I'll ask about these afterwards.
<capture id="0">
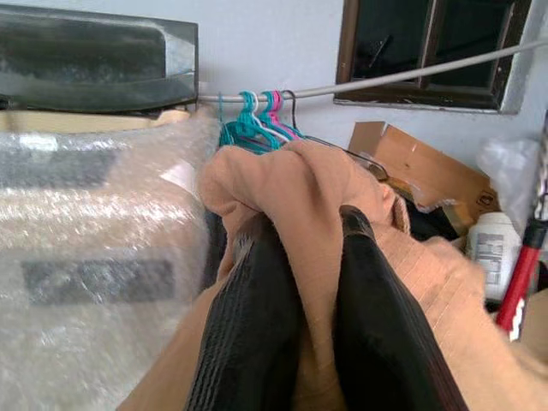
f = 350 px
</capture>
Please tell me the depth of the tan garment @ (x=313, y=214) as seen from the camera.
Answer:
0.070 m
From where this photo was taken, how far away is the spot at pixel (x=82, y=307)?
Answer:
0.325 m
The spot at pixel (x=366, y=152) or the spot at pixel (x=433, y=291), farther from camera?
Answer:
the spot at pixel (x=366, y=152)
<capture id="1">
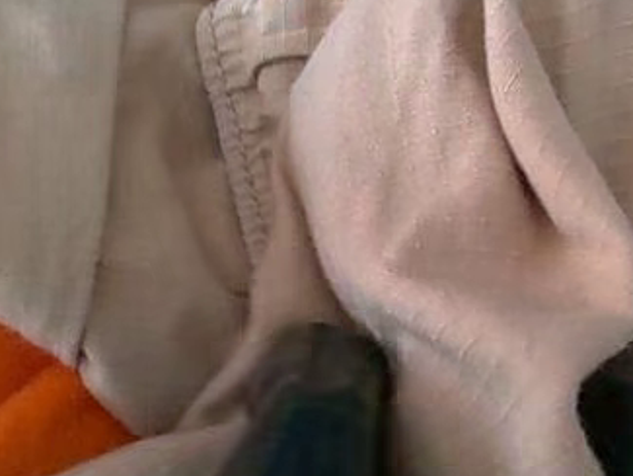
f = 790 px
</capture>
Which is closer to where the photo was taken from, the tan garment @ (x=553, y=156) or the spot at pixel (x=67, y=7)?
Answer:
the tan garment @ (x=553, y=156)
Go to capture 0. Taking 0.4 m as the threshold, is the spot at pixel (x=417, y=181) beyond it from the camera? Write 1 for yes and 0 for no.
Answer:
1
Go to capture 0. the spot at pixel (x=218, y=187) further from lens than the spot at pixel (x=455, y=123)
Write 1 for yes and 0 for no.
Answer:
0
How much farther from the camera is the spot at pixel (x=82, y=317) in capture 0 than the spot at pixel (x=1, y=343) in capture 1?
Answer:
0.232 m
